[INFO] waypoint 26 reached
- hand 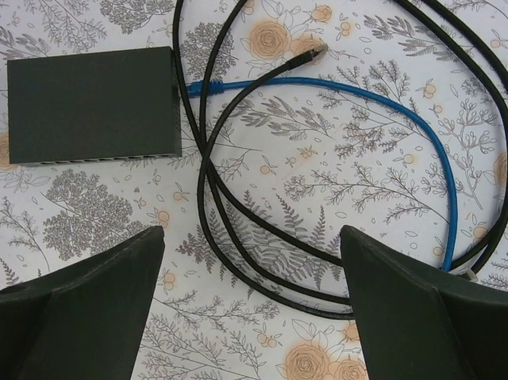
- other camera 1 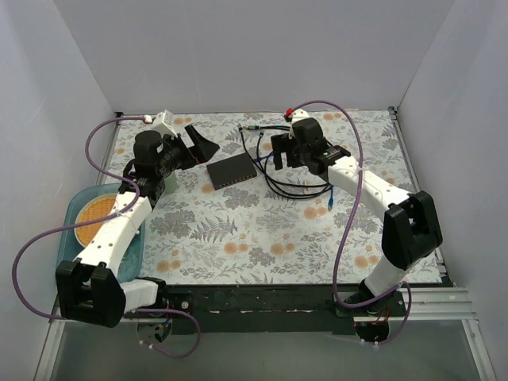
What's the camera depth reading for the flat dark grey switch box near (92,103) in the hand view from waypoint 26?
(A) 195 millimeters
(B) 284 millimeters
(B)
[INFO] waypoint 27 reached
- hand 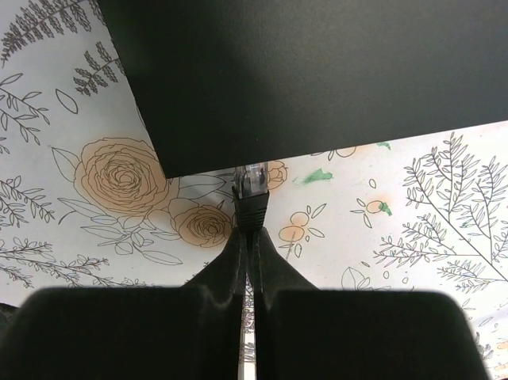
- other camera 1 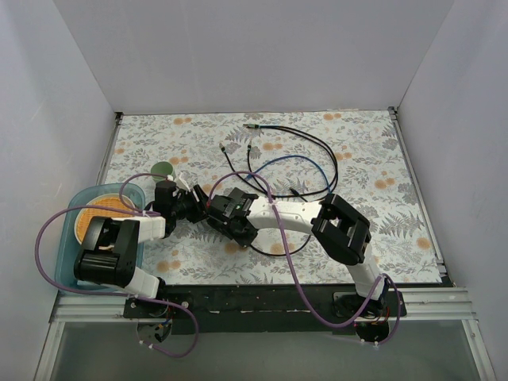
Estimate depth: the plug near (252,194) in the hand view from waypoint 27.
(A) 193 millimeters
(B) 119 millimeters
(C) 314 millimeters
(B)
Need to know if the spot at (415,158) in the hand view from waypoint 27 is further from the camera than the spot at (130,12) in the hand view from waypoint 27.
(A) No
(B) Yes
(B)
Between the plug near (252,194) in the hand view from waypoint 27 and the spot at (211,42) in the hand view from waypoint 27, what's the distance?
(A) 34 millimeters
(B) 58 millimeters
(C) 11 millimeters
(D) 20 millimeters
(B)
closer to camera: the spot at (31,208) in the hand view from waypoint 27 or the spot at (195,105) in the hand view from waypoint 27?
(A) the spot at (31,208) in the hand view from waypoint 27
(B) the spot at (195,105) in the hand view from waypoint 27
(B)
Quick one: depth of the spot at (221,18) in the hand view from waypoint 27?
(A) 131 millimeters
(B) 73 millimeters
(B)
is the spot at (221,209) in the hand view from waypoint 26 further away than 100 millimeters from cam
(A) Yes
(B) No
(A)
